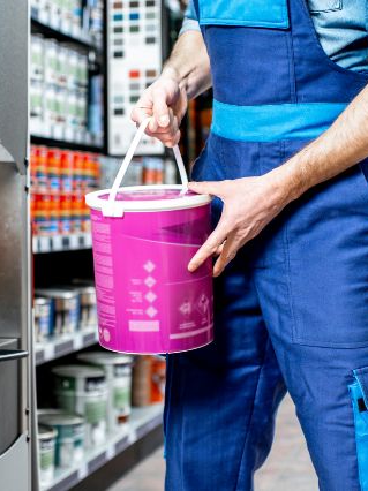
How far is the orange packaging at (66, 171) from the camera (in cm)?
343.2
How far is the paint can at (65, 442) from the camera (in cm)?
327.7
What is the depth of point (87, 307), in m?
3.635
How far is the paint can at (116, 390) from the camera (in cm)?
374.8
